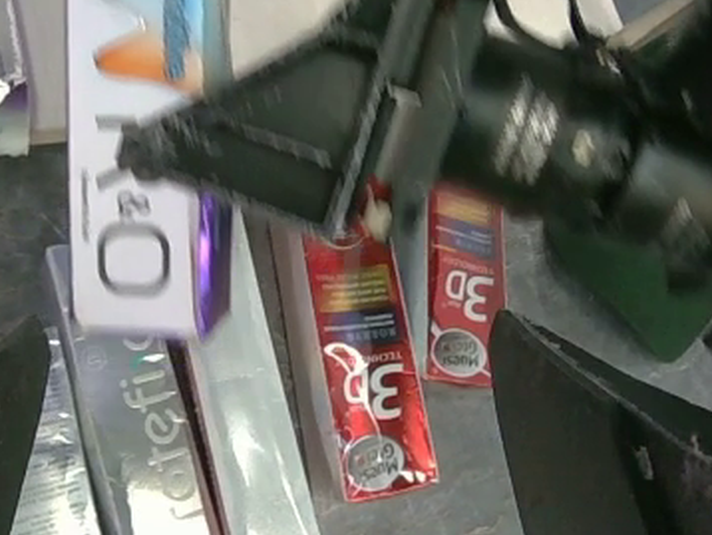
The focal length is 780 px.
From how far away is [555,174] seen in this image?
9.78 inches

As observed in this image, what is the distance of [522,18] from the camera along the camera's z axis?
50.7 centimetres

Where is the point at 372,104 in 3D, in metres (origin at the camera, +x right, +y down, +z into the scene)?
(0.005, -0.049, 0.235)

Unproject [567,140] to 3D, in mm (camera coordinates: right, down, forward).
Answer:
(64, -39, 244)

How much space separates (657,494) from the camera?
8.8cm

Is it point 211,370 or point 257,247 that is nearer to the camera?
point 211,370

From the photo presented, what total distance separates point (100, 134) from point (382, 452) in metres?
0.23

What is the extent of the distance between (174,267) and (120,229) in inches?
0.90

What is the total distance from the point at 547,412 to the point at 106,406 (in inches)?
10.44

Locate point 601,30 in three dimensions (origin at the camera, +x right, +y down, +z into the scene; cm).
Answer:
(16.5, -16.1, 53.9)

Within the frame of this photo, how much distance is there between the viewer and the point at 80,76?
255 millimetres

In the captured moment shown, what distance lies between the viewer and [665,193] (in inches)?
9.68

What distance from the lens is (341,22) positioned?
23.6cm

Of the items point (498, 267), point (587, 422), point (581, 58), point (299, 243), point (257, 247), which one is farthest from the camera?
point (498, 267)

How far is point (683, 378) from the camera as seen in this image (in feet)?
1.89

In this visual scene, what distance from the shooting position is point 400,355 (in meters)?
0.42

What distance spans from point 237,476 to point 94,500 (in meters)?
0.07

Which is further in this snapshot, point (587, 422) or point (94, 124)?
point (94, 124)

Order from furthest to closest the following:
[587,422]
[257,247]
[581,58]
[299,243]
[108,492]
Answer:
[257,247]
[299,243]
[108,492]
[581,58]
[587,422]

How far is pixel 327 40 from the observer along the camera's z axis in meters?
0.24

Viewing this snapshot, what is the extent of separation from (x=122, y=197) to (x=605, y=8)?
410mm

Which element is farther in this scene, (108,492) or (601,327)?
(601,327)

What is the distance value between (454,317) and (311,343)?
0.298ft
